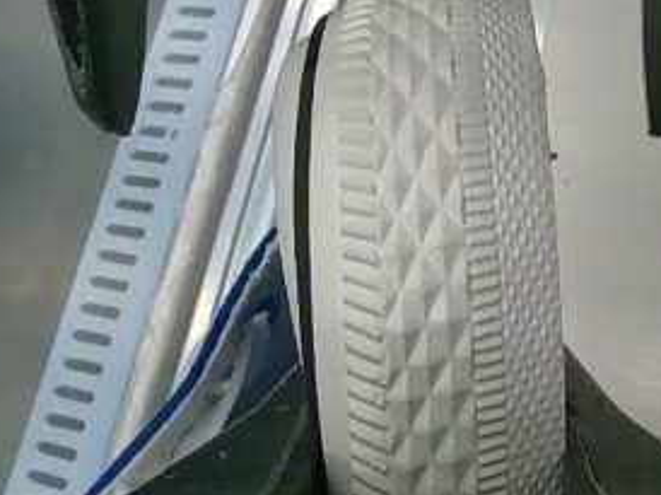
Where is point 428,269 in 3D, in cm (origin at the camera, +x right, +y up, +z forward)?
(1.0, -0.2, 9.3)

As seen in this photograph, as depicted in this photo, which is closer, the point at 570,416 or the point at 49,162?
the point at 570,416

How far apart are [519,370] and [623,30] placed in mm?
279

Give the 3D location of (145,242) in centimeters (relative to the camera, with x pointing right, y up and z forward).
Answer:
(-7.2, 0.2, 38.9)

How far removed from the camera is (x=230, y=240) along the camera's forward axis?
0.374 meters

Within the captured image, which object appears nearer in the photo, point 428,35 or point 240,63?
point 428,35

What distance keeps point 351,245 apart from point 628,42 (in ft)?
0.899

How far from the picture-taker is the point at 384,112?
0.100 m

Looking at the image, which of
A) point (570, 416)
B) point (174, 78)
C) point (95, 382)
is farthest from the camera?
point (174, 78)

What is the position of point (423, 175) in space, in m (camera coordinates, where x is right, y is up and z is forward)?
(0.010, 0.007, 0.096)

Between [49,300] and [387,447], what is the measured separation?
1.078 feet

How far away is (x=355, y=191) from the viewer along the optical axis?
9.8 cm

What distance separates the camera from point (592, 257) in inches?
12.57

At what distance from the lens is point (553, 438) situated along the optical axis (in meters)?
0.096

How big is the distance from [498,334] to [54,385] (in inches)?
12.65

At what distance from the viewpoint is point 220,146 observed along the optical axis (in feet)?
1.276

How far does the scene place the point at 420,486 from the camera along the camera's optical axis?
9.2cm

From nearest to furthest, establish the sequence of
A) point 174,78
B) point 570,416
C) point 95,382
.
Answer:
point 570,416 < point 95,382 < point 174,78

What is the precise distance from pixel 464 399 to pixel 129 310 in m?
0.306

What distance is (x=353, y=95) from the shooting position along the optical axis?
103mm

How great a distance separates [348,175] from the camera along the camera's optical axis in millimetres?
99

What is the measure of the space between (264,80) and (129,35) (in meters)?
0.270
